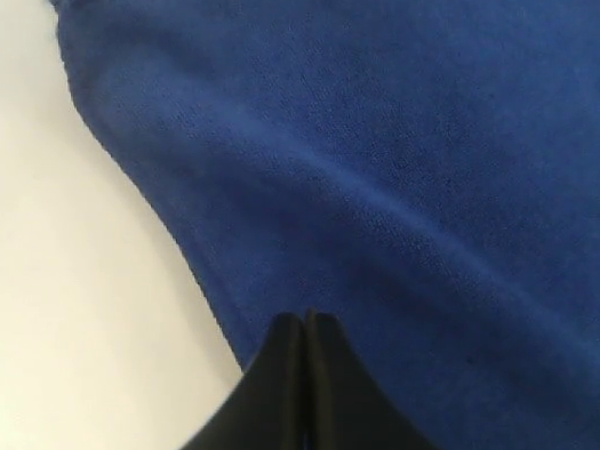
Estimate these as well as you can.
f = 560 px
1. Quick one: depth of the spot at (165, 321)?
The distance between the lens and the spot at (165, 321) is 191 millimetres.
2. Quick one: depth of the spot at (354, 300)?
The distance between the lens and the spot at (354, 300) is 175 millimetres.
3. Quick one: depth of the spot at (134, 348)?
The distance between the lens and the spot at (134, 348) is 188 millimetres.
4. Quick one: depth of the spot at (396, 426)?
The distance between the lens and the spot at (396, 426) is 77 millimetres.
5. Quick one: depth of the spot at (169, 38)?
The distance between the lens and the spot at (169, 38) is 178 millimetres.
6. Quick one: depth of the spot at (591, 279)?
The distance between the lens and the spot at (591, 279) is 182 millimetres.
